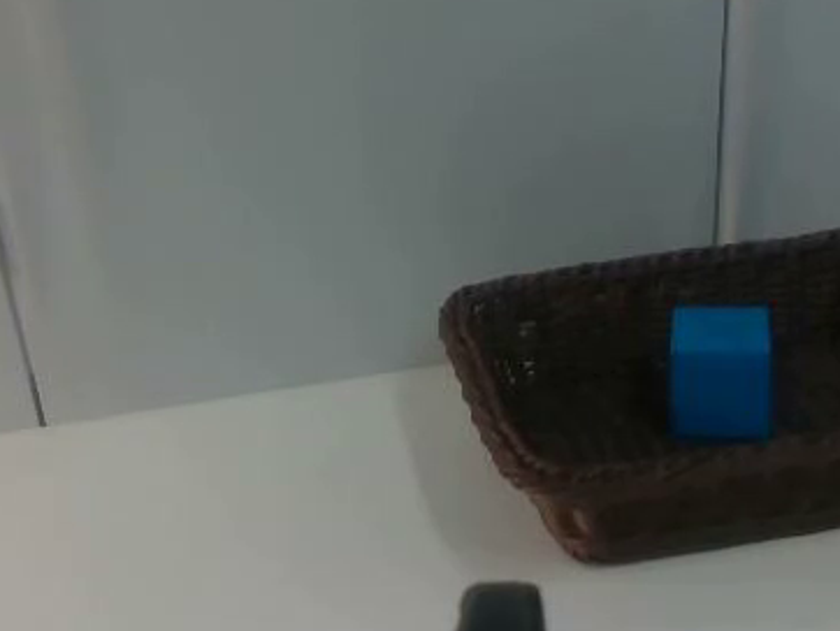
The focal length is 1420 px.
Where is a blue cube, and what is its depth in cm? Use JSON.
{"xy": [718, 344], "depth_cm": 70.8}
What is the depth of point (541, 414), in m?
0.763
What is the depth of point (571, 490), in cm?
61.7
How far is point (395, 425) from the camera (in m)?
0.785
